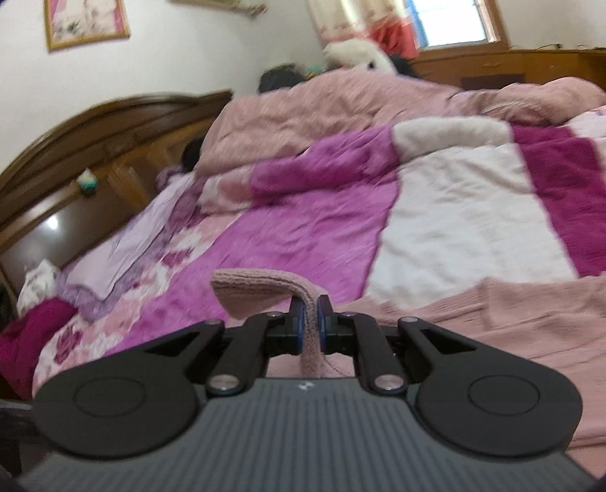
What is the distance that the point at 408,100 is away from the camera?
918 millimetres

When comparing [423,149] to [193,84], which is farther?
[193,84]

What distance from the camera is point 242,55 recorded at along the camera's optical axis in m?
2.139

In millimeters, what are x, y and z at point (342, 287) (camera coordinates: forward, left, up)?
(372, -48, -75)

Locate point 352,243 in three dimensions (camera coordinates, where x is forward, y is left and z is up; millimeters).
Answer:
(463, -74, -19)

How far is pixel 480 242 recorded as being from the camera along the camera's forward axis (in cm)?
33.6

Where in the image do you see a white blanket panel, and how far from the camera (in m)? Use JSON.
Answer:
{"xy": [466, 212], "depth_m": 0.403}

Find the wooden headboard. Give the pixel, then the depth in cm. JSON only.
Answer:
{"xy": [76, 151], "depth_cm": 92.0}

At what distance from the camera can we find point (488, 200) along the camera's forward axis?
405 millimetres

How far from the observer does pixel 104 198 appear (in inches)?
38.43

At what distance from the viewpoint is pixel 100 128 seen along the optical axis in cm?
103.8

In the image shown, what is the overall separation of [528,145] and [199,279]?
0.703 m

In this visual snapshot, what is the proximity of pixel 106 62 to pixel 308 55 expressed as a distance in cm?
188.5

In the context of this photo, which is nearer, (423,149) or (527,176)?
(527,176)

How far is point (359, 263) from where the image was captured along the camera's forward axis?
0.410 metres

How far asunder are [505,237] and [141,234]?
0.853 meters

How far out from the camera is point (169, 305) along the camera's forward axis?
0.454m

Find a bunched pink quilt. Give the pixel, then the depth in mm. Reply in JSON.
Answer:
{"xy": [341, 110], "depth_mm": 906}

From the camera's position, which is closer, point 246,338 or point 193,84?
point 246,338

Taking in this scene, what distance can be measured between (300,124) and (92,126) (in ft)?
3.367
